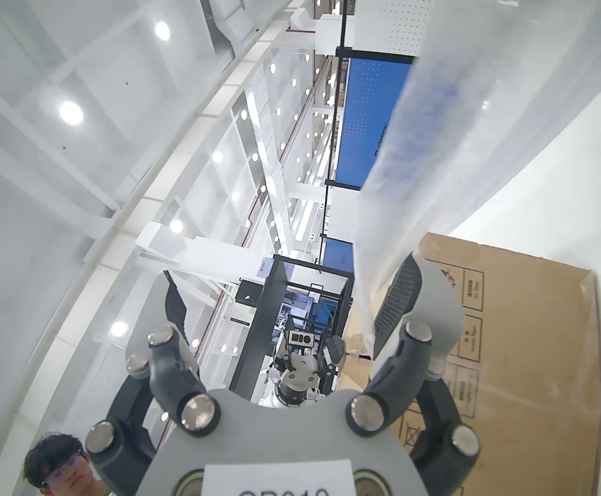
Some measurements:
How far are the point at (450, 300) and the point at (146, 391) from each other in cm?
~10.9 centimetres.
Which of the point at (507, 287) or the point at (146, 391) is the shorter distance from the camera?
The point at (146, 391).
Could you check if the point at (442, 413) is closer to the camera than 3 centimetres?
No.
In terms of distance to the camera, which is greater: the point at (515, 419) or the point at (450, 300)?
The point at (515, 419).
Does the point at (487, 268) lie beyond 27 centimetres of the camera?
No.
